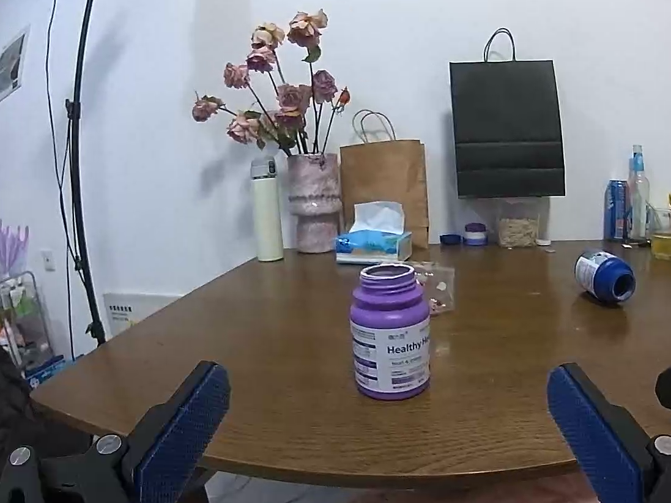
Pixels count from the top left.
If the image were rotated 180 degrees in its own plane, which side of the blue bottle at pixel 604,276 would the purple open-top bottle at pixel 390,334 be on, right or left?
right

If I stand where the camera is, which way do I move my hand to go from the flower vase to the blue bottle at pixel 604,276, left or right?
right

If an ultrasonic sensor beside the lens pinged both, which echo would return last: the blue bottle at pixel 604,276 or the purple open-top bottle at pixel 390,334?
the blue bottle

